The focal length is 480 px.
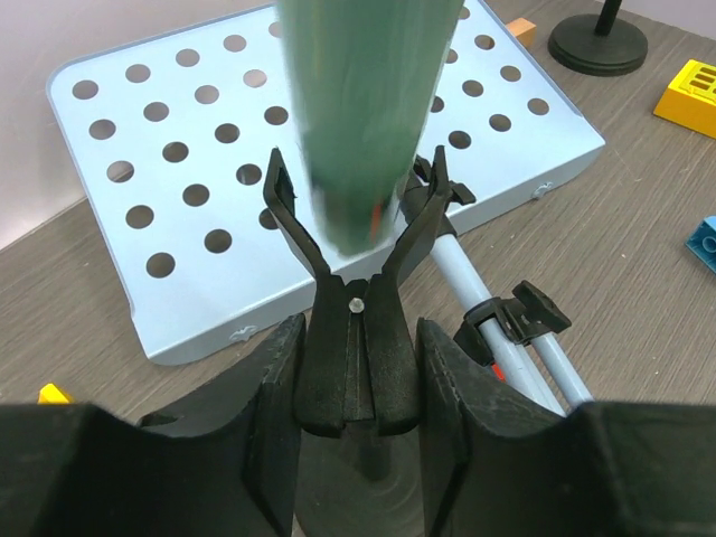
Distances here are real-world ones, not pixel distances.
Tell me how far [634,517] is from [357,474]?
279 mm

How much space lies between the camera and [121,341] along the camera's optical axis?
373mm

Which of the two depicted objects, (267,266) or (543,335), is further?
(267,266)

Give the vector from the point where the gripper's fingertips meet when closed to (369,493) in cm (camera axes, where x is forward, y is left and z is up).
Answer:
(13.4, -0.7, -11.4)

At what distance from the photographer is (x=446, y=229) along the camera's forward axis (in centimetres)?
30.6

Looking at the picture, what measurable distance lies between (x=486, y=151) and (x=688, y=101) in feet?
0.77

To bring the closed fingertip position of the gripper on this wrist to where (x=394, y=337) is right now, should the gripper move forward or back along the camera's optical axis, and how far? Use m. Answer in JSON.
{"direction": "back", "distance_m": 0.032}

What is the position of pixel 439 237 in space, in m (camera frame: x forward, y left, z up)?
(0.304, -0.051, 0.019)

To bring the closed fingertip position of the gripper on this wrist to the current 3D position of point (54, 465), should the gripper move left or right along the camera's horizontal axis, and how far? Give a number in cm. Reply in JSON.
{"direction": "left", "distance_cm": 2.1}

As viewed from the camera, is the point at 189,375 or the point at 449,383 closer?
the point at 449,383

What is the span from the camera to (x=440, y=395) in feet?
0.30

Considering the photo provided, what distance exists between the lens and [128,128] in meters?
0.39

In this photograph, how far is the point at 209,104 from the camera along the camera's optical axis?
1.316 feet

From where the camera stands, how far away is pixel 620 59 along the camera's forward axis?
1.736ft

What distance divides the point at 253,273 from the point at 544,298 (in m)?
0.20

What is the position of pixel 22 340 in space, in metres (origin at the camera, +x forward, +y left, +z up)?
(0.378, 0.261, -0.056)

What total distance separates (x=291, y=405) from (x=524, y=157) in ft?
1.16

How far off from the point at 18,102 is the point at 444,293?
15.12 inches

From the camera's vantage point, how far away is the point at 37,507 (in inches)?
1.31

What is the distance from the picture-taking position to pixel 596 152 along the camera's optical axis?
0.42 m

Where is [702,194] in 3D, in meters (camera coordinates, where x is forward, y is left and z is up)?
(0.430, -0.313, 0.068)

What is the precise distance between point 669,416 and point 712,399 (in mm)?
371

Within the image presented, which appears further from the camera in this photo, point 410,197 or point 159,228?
point 159,228

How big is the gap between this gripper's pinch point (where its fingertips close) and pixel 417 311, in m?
0.23

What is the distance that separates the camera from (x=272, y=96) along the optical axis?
1.346 ft

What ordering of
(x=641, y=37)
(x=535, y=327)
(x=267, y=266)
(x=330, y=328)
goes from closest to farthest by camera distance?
1. (x=330, y=328)
2. (x=535, y=327)
3. (x=267, y=266)
4. (x=641, y=37)

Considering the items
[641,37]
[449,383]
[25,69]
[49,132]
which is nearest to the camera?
[449,383]
